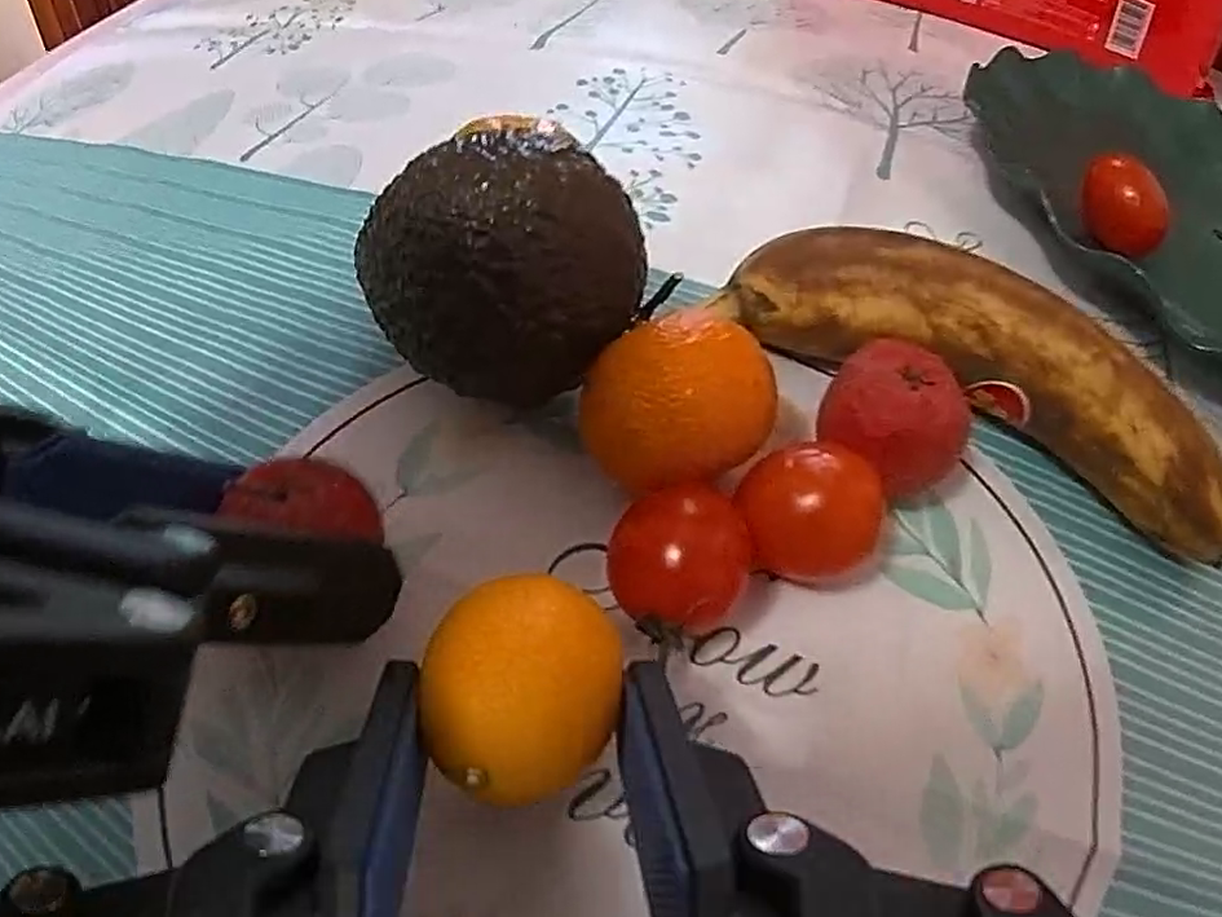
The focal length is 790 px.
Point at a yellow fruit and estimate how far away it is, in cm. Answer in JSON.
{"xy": [521, 664], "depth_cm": 10.5}
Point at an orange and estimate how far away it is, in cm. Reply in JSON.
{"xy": [680, 401], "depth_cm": 14.5}
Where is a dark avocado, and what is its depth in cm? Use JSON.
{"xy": [501, 261], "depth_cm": 15.1}
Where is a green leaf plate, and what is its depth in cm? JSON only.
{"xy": [1053, 97], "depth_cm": 26.2}
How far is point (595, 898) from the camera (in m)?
0.121
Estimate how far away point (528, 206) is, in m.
0.151
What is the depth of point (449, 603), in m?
0.158
